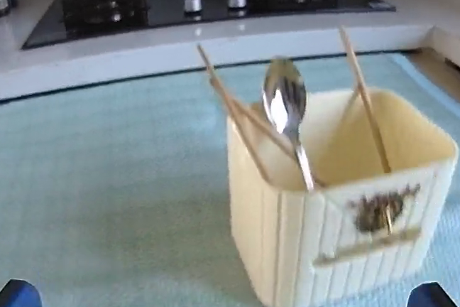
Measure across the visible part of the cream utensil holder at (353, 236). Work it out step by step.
Physical size ≈ 17.4 cm
Edge pixels: (315, 93), (373, 287)
Apparent size = √((373 - 315)² + (287 - 93)²) = 202 px
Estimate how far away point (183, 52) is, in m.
0.701
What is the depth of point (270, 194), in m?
0.277
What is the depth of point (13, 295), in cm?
9.7
